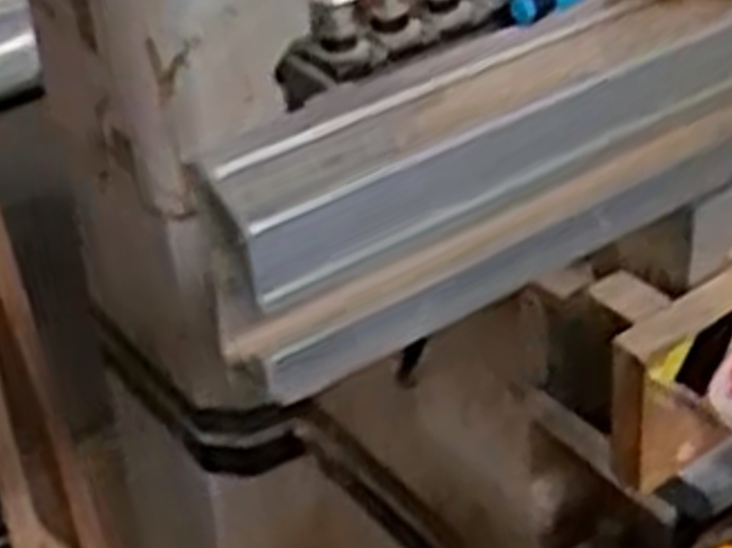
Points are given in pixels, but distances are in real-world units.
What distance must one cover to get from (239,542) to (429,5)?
3.472ft

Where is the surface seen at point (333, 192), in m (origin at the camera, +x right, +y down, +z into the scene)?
(-0.010, -0.025, 0.477)

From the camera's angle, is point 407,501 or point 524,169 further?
point 407,501

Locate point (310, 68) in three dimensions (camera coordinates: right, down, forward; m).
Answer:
(-0.018, -0.067, 0.511)

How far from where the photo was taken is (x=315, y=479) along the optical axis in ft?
4.857

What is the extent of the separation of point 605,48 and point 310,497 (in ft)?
3.328

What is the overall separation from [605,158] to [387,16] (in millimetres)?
97

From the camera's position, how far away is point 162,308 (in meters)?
1.320

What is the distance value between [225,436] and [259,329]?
930mm

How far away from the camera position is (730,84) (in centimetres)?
57.3

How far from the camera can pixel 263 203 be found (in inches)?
18.38

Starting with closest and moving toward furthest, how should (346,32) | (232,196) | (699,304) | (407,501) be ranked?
(232,196) < (346,32) < (699,304) < (407,501)

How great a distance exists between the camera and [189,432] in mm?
1417

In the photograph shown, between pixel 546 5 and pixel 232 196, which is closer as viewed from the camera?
pixel 232 196

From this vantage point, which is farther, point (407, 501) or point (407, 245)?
point (407, 501)

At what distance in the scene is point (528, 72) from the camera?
51.5cm

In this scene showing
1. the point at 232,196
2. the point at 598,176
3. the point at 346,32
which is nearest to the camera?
the point at 232,196

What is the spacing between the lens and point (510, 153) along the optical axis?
519mm

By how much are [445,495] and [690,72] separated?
79.4 cm

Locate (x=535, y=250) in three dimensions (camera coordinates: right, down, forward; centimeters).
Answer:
(6.0, -0.8, 54.6)

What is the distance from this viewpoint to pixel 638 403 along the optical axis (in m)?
0.635

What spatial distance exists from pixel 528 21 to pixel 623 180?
7.9 centimetres

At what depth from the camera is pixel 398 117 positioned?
491mm
